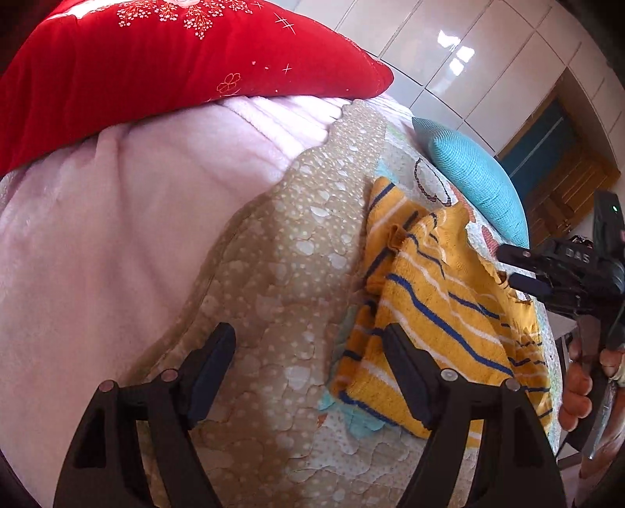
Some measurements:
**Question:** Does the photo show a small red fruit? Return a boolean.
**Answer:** False

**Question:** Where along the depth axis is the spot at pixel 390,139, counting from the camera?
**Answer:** Approx. 42.1 cm

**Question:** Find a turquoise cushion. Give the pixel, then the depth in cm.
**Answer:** 476,184, 45.6 cm

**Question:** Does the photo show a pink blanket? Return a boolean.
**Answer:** True

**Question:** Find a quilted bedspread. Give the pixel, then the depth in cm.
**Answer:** 281,274, 15.4 cm

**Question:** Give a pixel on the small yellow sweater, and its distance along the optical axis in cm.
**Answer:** 437,313, 15.4 cm

